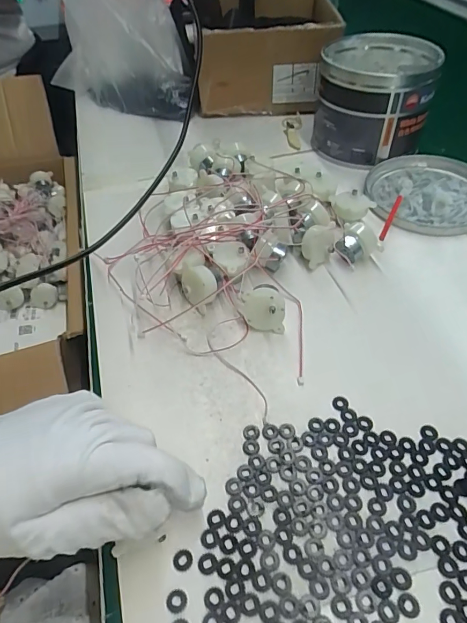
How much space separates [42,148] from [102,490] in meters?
0.66

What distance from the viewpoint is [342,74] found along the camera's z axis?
454 mm

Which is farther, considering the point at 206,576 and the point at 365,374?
the point at 365,374

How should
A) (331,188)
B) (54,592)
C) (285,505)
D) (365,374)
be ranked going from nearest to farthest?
1. (285,505)
2. (365,374)
3. (54,592)
4. (331,188)

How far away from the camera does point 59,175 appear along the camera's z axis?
698mm

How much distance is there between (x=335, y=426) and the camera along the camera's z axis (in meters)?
0.28

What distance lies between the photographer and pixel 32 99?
68.5cm

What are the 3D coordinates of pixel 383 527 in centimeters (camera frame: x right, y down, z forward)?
(8.5, 12.2, 24.2)

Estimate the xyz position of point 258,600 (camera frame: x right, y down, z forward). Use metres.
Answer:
(0.013, 0.149, 0.221)

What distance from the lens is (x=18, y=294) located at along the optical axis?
55.7cm

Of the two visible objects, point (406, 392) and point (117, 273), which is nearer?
point (406, 392)

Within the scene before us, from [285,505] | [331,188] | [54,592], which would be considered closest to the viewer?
[285,505]

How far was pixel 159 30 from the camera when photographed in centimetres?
57.5

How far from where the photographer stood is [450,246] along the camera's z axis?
40.3cm

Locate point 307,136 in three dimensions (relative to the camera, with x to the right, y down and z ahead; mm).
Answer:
(97, -229, 561)

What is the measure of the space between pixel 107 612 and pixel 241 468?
0.332 feet

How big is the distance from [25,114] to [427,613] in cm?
79.4

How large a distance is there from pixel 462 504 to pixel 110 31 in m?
0.67

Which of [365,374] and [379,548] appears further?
[365,374]

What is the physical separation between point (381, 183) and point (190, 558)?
0.41 meters

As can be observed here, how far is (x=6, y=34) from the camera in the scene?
104.0 cm

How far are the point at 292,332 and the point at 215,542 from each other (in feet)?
0.53

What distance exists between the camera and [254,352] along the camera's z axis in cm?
32.9
